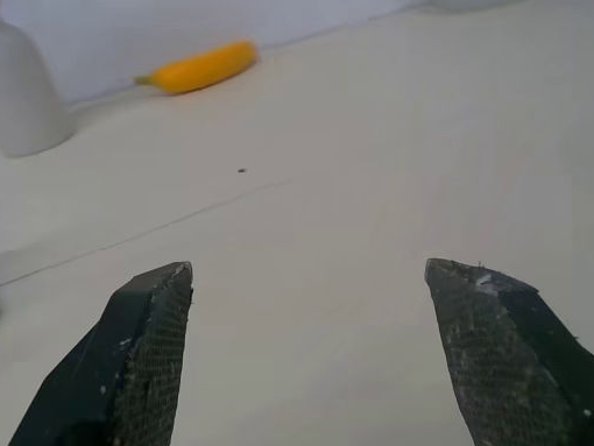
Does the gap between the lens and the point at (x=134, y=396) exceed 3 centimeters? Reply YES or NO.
YES
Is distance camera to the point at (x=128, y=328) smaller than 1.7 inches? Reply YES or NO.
NO
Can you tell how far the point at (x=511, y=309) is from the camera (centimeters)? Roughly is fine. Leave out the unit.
7
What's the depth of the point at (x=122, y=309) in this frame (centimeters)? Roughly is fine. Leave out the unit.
7
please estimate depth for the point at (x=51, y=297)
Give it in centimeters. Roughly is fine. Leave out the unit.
25
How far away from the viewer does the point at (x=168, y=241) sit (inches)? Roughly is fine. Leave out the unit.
11
